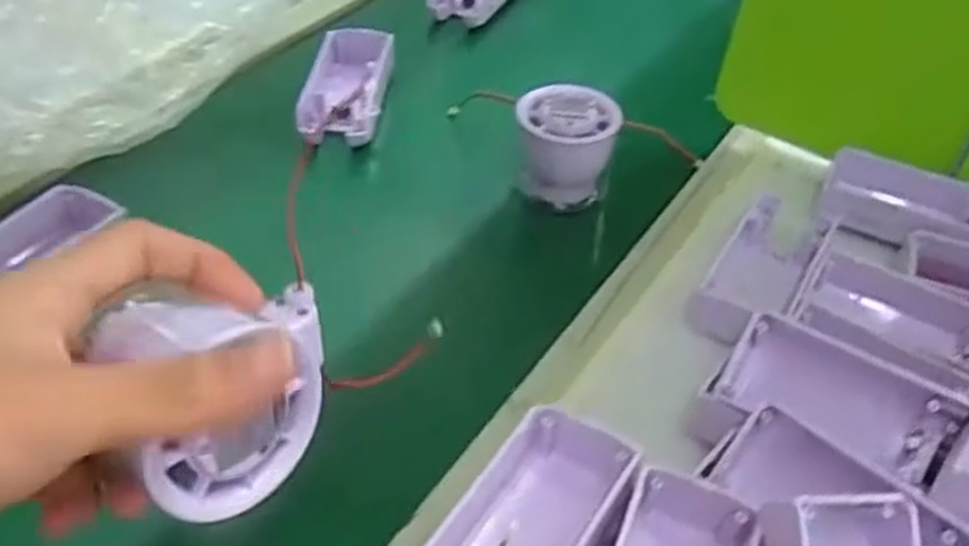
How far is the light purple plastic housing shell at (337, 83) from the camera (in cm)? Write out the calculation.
Endpoints: (350, 28), (319, 144)
Real size ~ 8.0 cm
Size in pixels = sqrt((350 - 319)**2 + (144 - 28)**2) = 120 px
Focal length ~ 900 px
Depth = focal length * real size / size in pixels = 900 * 8.0 / 120 = 60.0 cm
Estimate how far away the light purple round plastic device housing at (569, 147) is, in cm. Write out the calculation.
Endpoints: (568, 83), (568, 210)
Real size ~ 7.6 cm
Size in pixels = 210 - 83 = 127 px
Depth = focal length * real size / size in pixels = 900 * 7.6 / 127 = 53.9 cm
